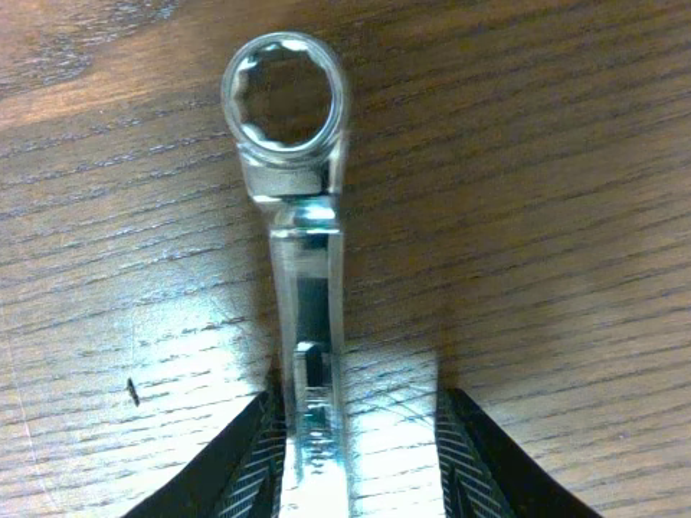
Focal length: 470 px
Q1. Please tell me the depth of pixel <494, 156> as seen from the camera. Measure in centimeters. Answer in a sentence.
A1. The camera sees pixel <494, 156> at a depth of 8.2 cm.

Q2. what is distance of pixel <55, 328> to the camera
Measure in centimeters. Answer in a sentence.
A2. From the lens, pixel <55, 328> is about 9.6 cm away.

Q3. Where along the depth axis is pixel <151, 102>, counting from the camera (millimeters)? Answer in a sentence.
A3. Pixel <151, 102> is at a depth of 82 mm.

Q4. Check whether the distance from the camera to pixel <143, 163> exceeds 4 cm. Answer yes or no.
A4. Yes

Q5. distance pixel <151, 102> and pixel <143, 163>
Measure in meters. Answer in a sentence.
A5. As the crow flies, pixel <151, 102> to pixel <143, 163> is 0.011 m.

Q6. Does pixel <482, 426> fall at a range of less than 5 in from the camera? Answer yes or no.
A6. Yes

